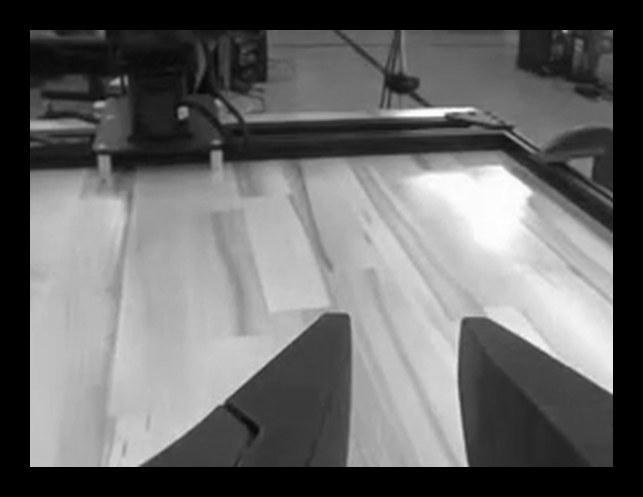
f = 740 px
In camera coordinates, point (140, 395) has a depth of 402 millimeters.
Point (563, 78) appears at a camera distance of 4281 millimeters.
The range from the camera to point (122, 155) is 709 millimeters.
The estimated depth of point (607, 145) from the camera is 728 millimeters.
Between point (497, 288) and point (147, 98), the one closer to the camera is point (497, 288).
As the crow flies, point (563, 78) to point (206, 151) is 3987 millimeters.
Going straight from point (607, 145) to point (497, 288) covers 300 millimeters.
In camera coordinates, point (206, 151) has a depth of 726 millimeters.
